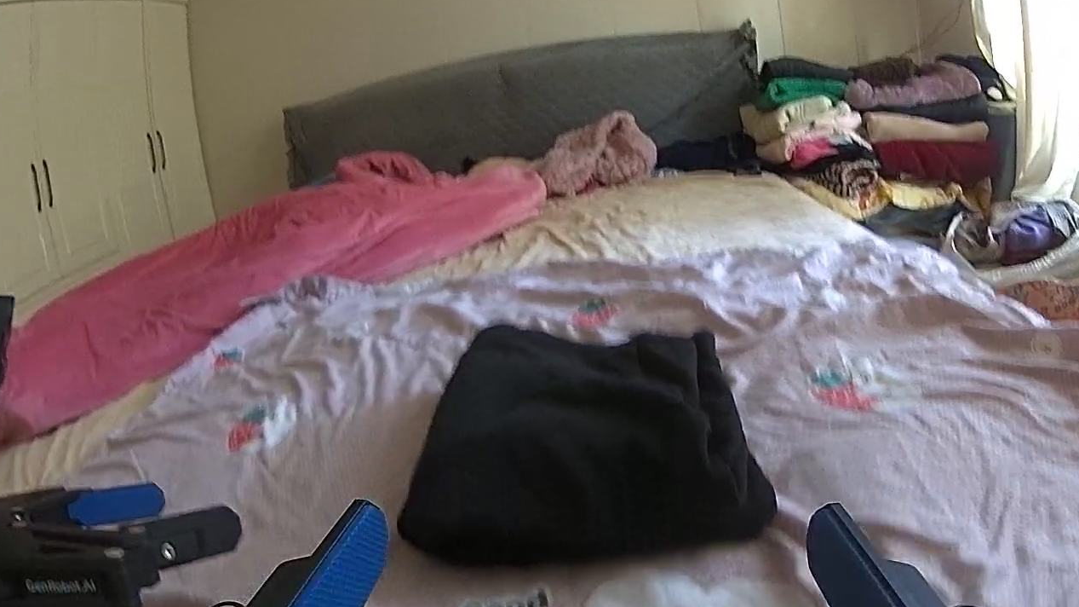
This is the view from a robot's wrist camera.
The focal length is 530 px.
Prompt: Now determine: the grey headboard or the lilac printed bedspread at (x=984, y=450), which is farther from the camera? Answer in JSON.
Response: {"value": "grey headboard"}

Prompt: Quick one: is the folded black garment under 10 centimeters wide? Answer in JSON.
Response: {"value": false}

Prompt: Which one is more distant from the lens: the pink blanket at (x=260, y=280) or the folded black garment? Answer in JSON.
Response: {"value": "pink blanket"}

